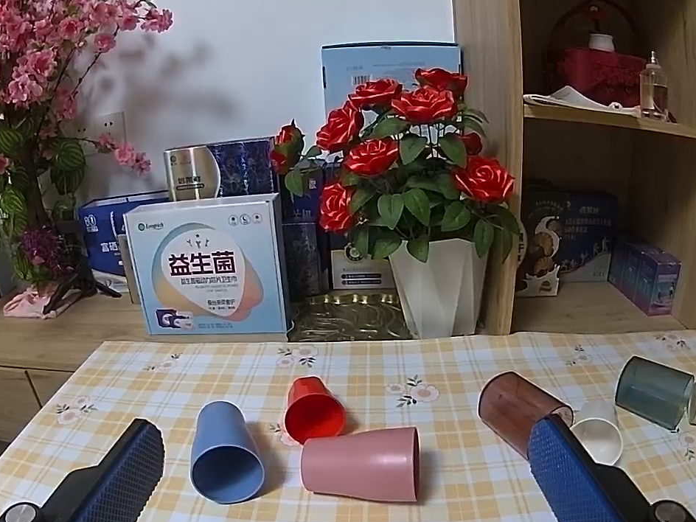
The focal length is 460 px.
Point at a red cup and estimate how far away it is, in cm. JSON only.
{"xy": [315, 413], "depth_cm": 49.6}
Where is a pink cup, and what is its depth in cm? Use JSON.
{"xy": [377, 467], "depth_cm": 37.6}
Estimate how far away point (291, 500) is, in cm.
40.8
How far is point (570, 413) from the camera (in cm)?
42.1
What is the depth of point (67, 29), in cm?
60.5
